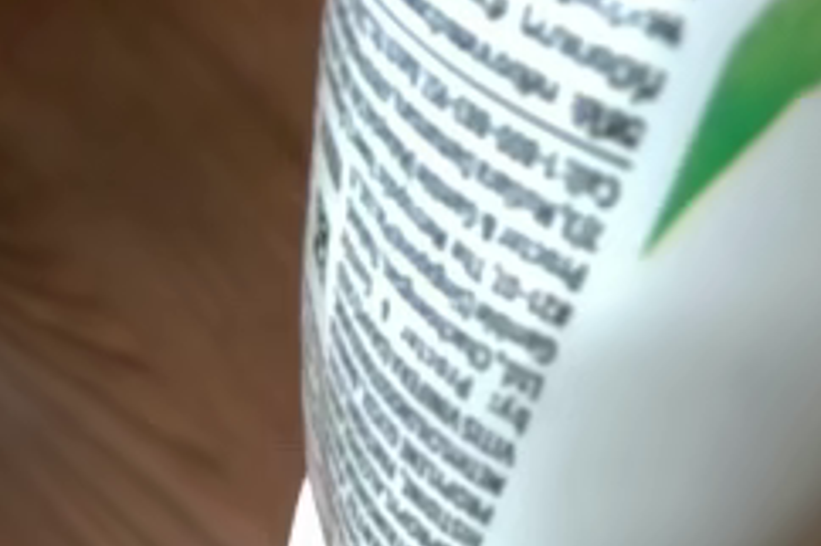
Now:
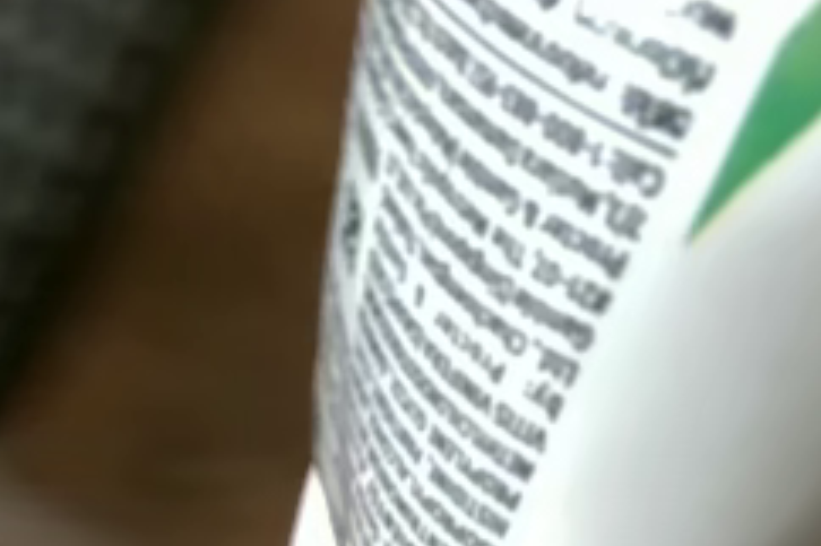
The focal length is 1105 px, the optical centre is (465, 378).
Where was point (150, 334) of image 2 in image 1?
out of view
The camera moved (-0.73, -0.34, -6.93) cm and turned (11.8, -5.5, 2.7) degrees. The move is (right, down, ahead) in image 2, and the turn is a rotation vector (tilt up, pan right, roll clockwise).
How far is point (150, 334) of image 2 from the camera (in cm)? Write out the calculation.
In image 1: out of view, so can't triangulate
Depth by eye ~ 53.9 cm
